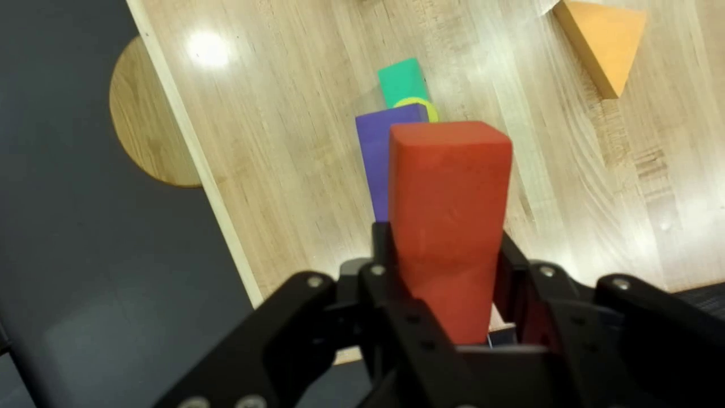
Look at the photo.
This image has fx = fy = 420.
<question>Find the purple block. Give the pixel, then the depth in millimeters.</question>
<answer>(371, 152), 240 millimeters</answer>
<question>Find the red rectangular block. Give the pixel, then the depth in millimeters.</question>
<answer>(448, 192), 131 millimeters</answer>
